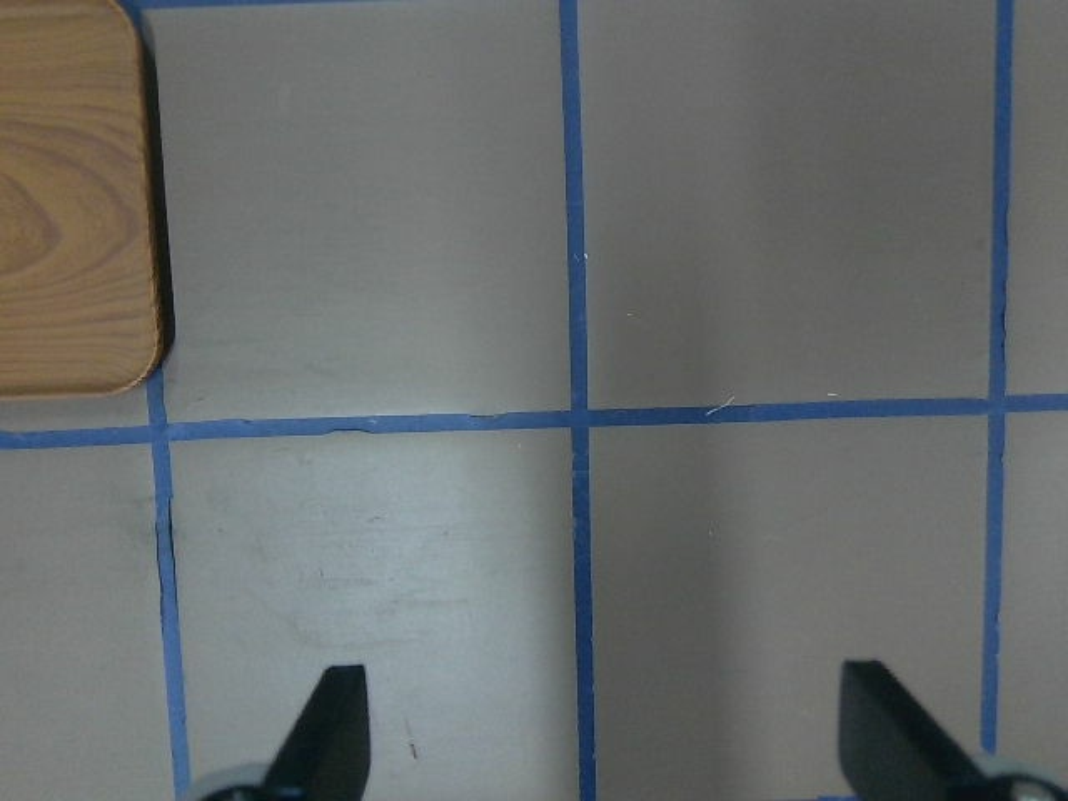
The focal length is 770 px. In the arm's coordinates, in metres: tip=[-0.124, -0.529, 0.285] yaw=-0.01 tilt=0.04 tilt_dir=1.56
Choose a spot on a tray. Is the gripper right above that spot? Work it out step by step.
Tray: at (67, 201)
Going straight down, the gripper lands at: (560, 470)
Error right in the picture ≈ -0.273 m
Error up in the picture ≈ 0.156 m
Picture right, in the arm's axes = (cos(yaw), sin(yaw)) = (cos(-0.01), sin(-0.01)) = (1.000, -0.010)
Picture up, in the arm's axes = (-sin(yaw), cos(yaw)) = (0.010, 1.000)
Move = error right × picture right + error up × picture up = -0.273 × (1.000, -0.010) + 0.156 × (0.010, 1.000) = (-0.271, 0.159) m
Goal = tip + move = (-0.124, -0.529) + (-0.271, 0.159) = (-0.395, -0.370) m
Distance to move = √((-0.271)² + 0.159²) = 0.314 m
Lined up (within 0.02 m)? 0.314 ≥ 0.02, so no
